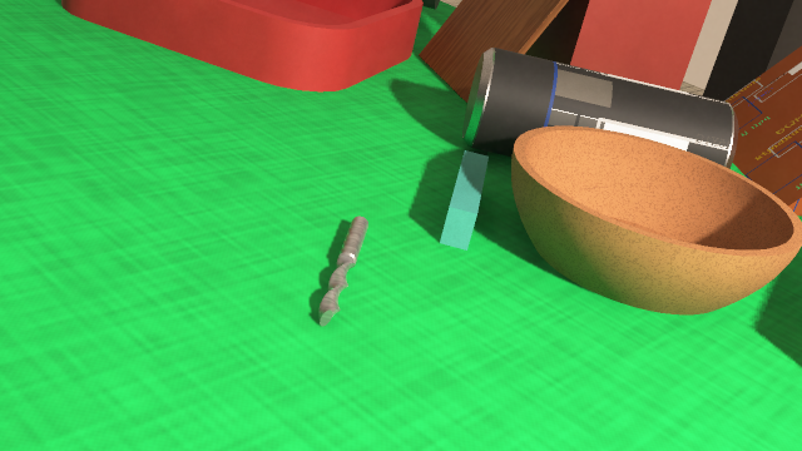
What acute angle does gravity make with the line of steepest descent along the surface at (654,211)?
36°
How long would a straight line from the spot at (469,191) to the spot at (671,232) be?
11 cm
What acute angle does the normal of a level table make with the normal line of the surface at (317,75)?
90°
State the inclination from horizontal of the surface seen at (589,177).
61°
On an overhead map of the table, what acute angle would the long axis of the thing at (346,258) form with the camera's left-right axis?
84°
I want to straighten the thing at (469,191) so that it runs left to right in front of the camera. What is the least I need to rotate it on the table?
81°
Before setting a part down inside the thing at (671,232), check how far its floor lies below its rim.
4 cm
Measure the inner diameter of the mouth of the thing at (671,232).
11 cm
